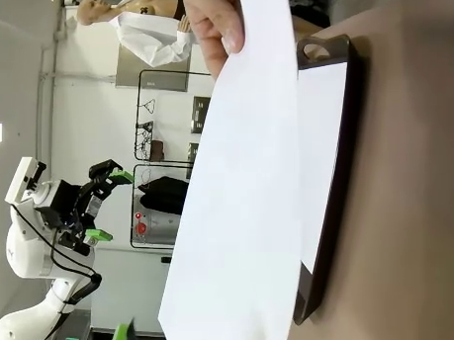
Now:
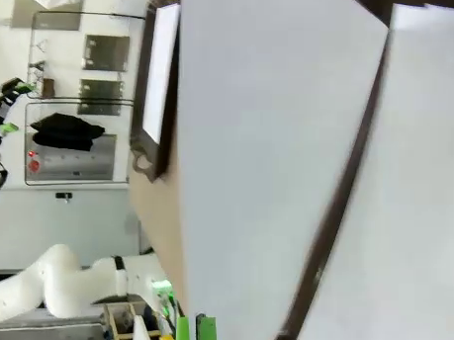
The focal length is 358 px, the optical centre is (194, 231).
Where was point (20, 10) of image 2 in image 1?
[124, 67]
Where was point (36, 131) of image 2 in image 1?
[143, 194]
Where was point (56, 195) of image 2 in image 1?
[162, 259]
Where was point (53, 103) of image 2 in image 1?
[162, 166]
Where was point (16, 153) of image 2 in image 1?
[122, 214]
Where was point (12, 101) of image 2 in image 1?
[105, 192]
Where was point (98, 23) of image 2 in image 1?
[205, 84]
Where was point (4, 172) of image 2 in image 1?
[94, 277]
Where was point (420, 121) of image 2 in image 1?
out of view
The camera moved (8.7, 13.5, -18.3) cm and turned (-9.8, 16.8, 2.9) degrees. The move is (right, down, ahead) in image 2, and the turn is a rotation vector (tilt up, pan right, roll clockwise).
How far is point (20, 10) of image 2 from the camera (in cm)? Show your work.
Same point in image 1: (124, 67)
Lens distortion: too large to triangulate
Estimated depth ≈ 330.1 cm
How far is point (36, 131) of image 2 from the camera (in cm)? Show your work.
Same point in image 1: (143, 194)
Lens distortion: too large to triangulate
Estimated depth ≈ 419.9 cm
